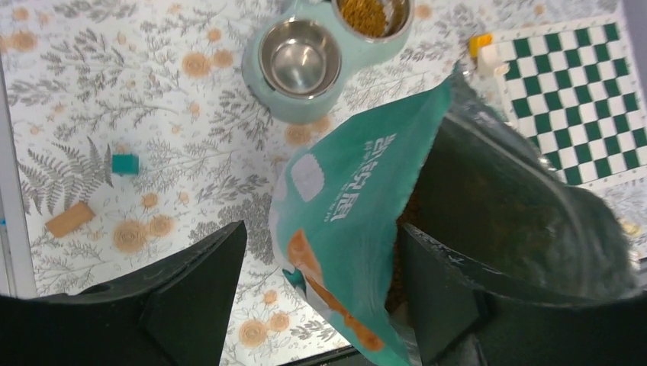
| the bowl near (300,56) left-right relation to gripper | Left. |
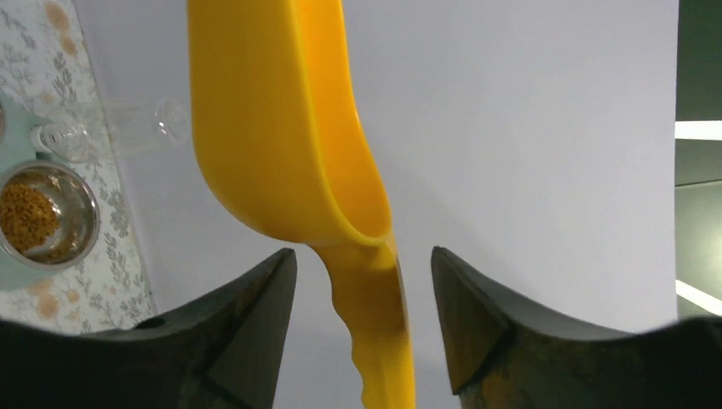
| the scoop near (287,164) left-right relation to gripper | Left. |
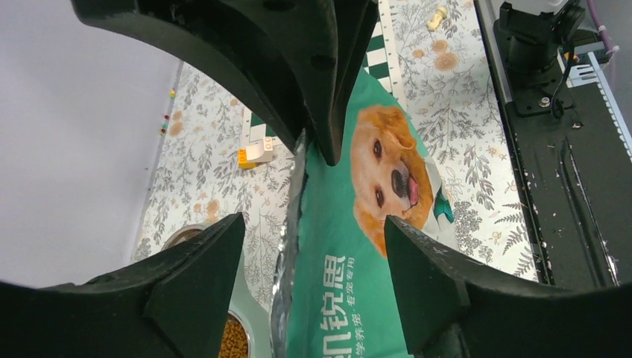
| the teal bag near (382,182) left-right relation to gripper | Right. |
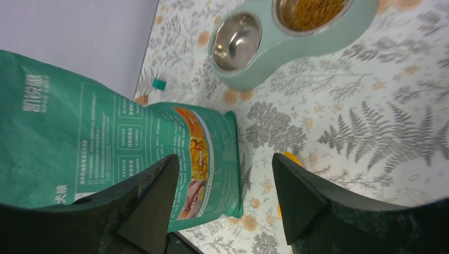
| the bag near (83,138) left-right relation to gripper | Left. |
